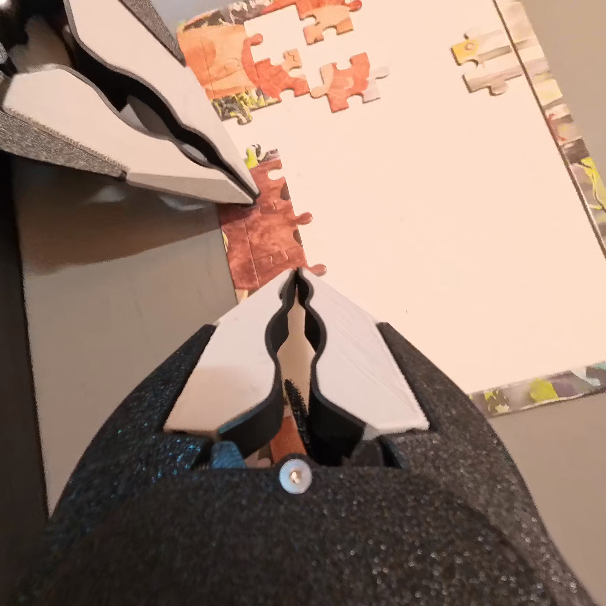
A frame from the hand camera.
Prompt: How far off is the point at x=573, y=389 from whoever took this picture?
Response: 5.7 inches

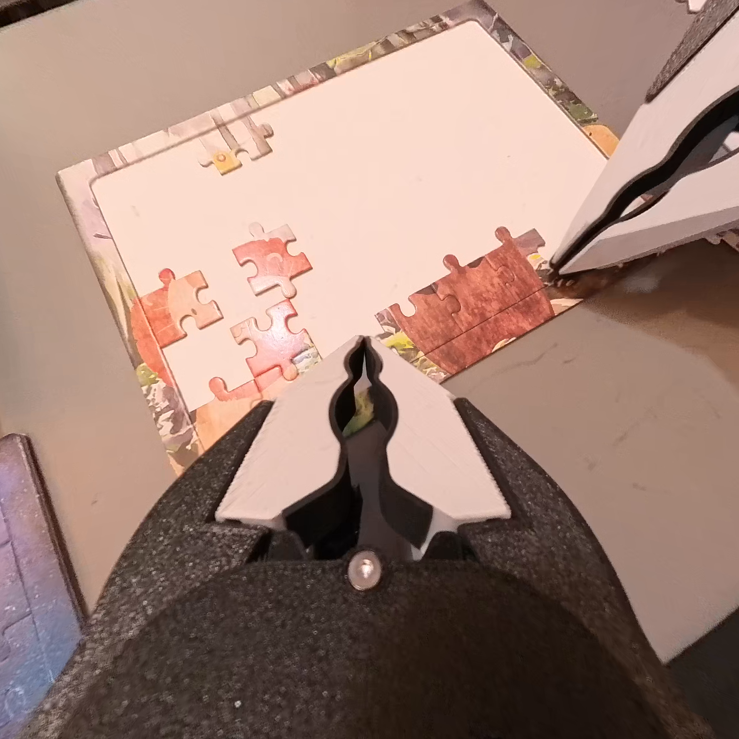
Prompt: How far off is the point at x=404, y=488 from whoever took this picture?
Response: 2.7 inches

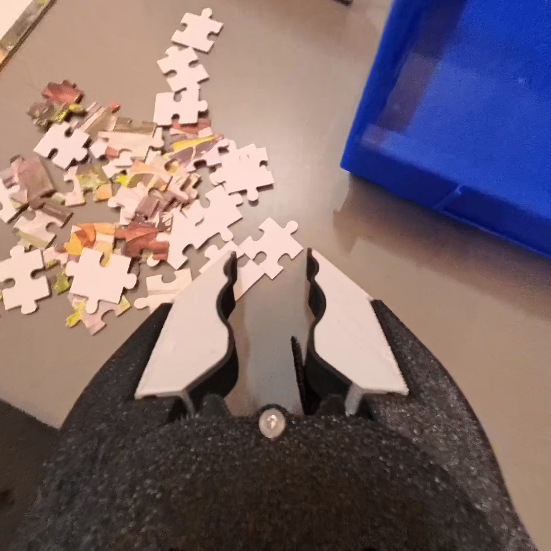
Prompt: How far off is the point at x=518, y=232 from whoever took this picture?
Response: 5.2 inches

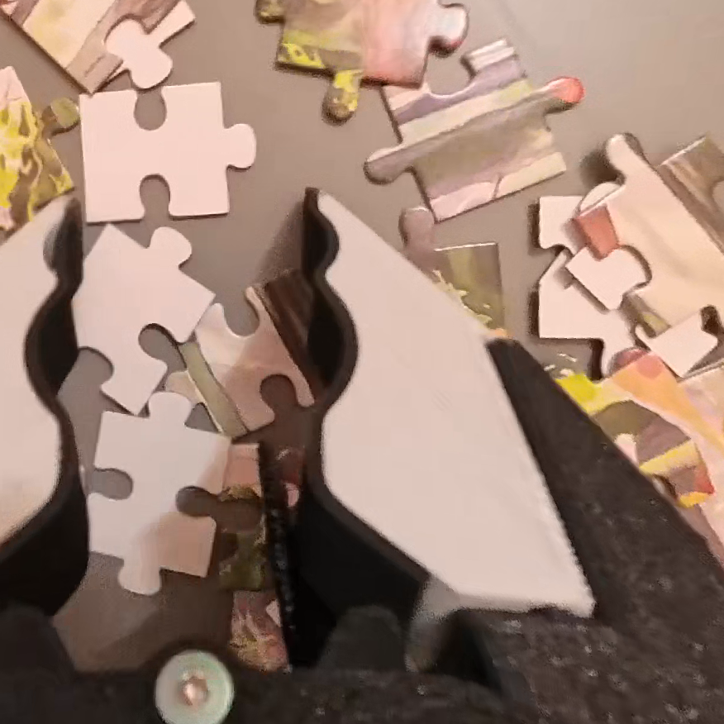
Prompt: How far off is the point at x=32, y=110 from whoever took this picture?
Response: 5.5 inches

